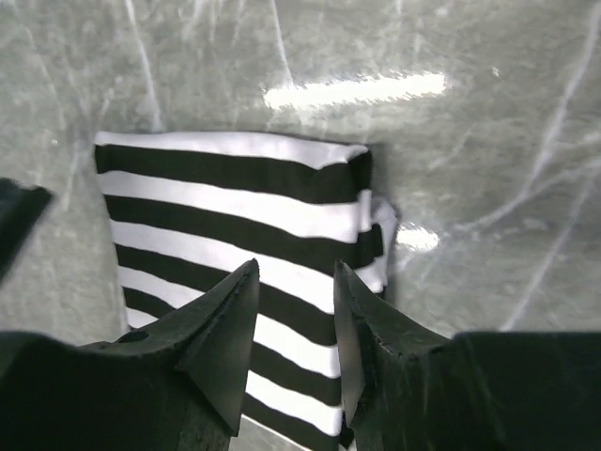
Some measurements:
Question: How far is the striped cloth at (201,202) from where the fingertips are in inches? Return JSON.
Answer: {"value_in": 4.3}

